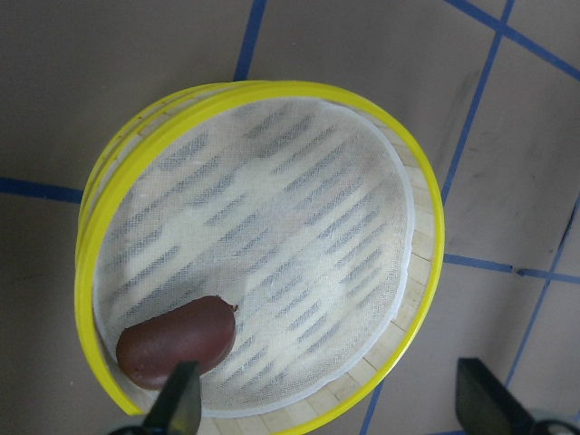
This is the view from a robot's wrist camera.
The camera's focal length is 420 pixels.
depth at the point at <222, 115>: 8.8 inches
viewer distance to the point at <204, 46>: 11.7 inches
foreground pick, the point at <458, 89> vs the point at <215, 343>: The point at <215, 343>
